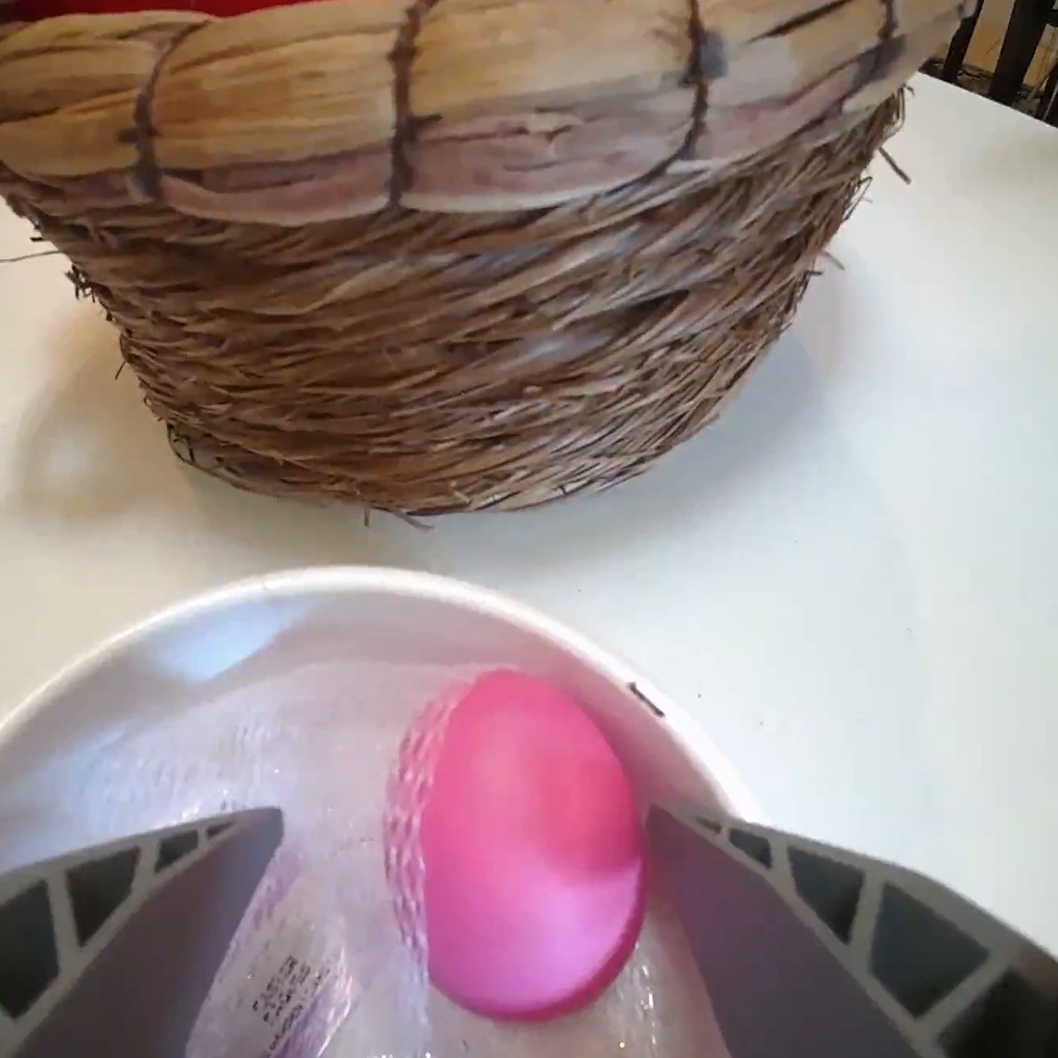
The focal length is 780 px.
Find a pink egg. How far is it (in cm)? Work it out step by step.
Location: (517, 849)
Edge pixels: (484, 671), (548, 1019)
Apparent size = √((548 - 484)² + (1019 - 671)²) = 354 px
Actual size ≈ 5.5 cm
Distance = focal length · actual size / apparent size = 780 · 5.5 / 354 = 12.1 cm
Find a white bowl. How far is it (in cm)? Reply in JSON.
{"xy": [69, 685], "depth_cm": 12.9}
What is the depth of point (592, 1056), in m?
0.118
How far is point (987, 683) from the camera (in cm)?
17.2
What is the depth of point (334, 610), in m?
0.138
